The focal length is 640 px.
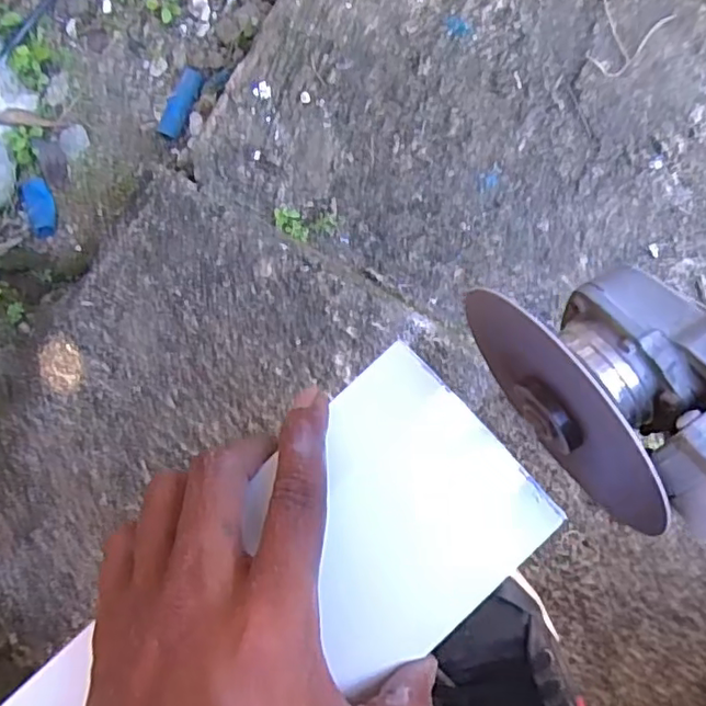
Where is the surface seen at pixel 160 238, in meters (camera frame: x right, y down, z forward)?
(-0.139, -0.083, 0.460)

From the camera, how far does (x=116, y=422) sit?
46.3 cm

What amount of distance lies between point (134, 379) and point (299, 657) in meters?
0.312

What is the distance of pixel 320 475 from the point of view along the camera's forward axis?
0.758ft

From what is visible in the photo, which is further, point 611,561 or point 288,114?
point 288,114

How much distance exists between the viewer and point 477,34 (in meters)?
0.545

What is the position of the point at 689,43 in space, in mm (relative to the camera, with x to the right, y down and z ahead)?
(281, -259, 533)

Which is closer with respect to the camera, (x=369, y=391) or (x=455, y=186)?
(x=369, y=391)

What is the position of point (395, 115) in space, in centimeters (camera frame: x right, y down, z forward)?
(3.6, -20.3, 54.6)

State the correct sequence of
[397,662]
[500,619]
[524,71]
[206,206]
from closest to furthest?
[397,662], [500,619], [206,206], [524,71]

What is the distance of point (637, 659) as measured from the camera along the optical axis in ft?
1.504

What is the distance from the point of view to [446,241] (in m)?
0.550

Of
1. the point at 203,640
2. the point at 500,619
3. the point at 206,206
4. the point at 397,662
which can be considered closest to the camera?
the point at 203,640

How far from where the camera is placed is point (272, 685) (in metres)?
0.187

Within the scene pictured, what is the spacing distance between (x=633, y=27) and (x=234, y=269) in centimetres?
39.3

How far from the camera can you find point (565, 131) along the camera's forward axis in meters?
0.543

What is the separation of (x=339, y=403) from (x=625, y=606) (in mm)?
329

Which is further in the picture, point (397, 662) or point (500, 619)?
point (500, 619)

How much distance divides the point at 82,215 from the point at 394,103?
31.6cm

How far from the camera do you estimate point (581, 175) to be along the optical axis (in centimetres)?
54.3

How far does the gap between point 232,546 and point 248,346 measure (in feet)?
0.837

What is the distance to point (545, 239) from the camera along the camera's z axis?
546 mm

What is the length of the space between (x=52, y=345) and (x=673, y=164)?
52.3 cm
